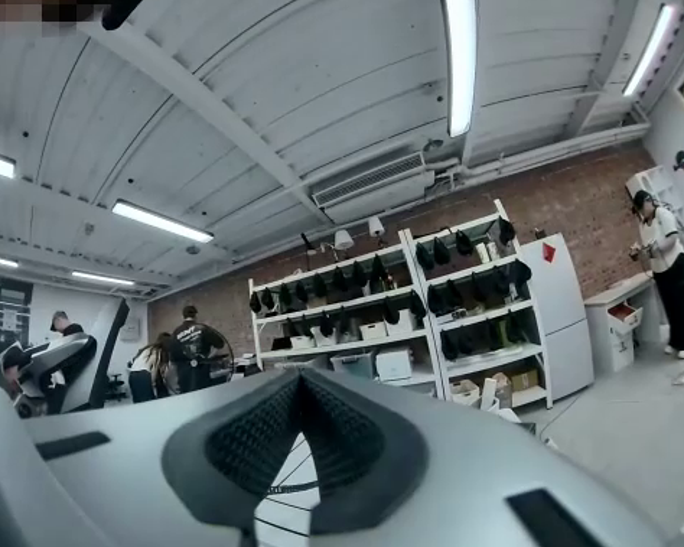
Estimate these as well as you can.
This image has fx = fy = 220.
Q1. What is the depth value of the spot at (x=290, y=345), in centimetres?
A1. 284.0 cm

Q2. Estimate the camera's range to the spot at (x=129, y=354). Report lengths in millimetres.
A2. 4190 mm

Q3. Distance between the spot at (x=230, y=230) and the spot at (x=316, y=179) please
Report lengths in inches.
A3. 68.0 in

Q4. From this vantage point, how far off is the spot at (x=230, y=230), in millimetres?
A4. 3237 mm

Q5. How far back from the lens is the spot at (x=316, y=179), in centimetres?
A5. 260.3 cm

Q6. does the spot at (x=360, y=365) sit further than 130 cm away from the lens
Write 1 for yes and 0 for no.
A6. 1

